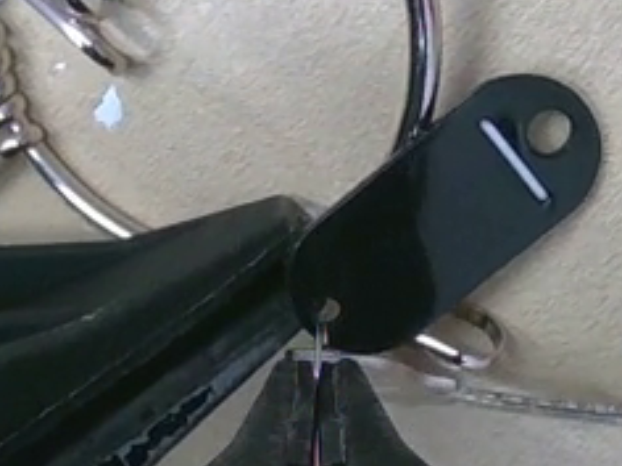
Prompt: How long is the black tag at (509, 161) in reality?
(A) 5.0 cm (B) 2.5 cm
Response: (A)

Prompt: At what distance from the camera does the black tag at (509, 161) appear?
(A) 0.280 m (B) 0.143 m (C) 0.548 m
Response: (B)

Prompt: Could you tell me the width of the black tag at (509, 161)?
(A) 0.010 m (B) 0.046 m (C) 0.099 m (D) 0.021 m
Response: (D)

